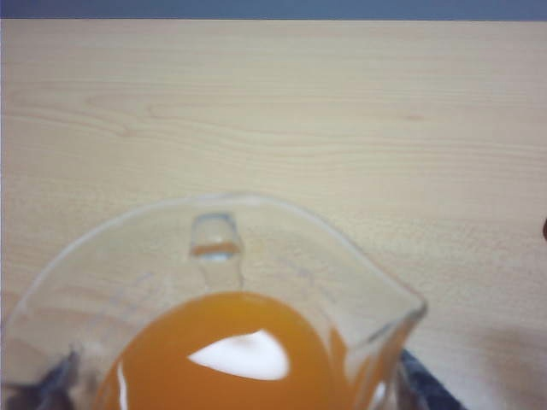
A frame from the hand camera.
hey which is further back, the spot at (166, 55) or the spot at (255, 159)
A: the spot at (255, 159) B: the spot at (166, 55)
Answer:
B
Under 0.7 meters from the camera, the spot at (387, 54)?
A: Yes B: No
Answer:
A
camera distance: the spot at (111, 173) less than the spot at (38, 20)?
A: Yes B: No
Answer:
A
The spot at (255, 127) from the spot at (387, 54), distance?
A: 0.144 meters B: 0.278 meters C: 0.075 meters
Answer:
A
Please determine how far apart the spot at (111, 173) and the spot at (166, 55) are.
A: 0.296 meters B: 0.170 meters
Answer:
B
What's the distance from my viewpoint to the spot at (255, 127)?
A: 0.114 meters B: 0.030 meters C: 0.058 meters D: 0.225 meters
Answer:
D
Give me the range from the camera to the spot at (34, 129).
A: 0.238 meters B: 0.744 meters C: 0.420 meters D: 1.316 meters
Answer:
A
